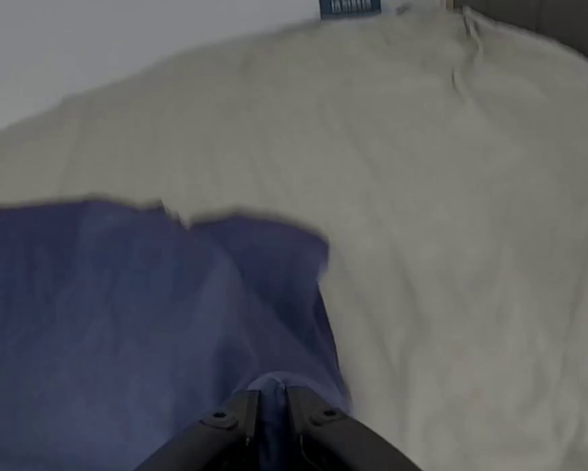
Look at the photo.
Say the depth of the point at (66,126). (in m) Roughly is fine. 0.63m
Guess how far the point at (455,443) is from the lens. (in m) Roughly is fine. 0.22m
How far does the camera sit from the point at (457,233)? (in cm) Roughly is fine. 33cm
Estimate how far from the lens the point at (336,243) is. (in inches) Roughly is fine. 14in
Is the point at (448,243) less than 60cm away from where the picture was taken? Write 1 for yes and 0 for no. 1
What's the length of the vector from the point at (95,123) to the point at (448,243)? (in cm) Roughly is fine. 60cm
